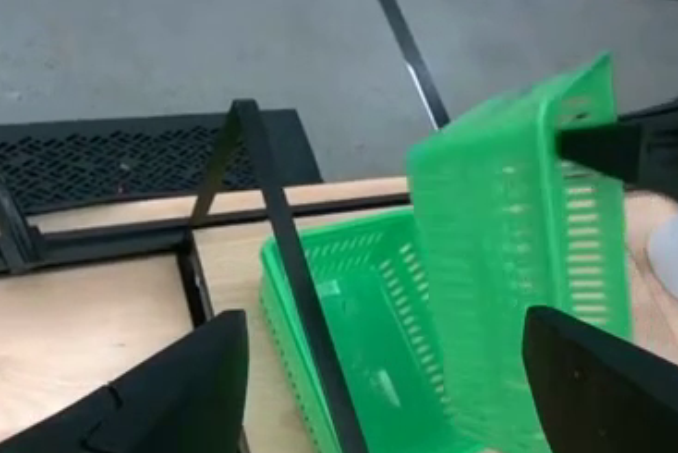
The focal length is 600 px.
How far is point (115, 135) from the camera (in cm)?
77.7
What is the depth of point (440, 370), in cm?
39.5
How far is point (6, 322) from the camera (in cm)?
37.2
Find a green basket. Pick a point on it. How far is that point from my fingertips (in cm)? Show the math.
Where the fingertips would meet: pixel (386, 337), depth ≈ 11.0 cm
Green basket: pixel (520, 215), depth ≈ 23.8 cm
Forward = object depth − fingertip depth = 23.8 − 11.0 = 12.8 cm
Right of the fingertips ≈ 6.5 cm
Down from the fingertips ≈ -2.6 cm
Total distance = √(forward² + right² + down²) = √(12.8² + 6.5² + (-2.6)²) = 14.6 cm
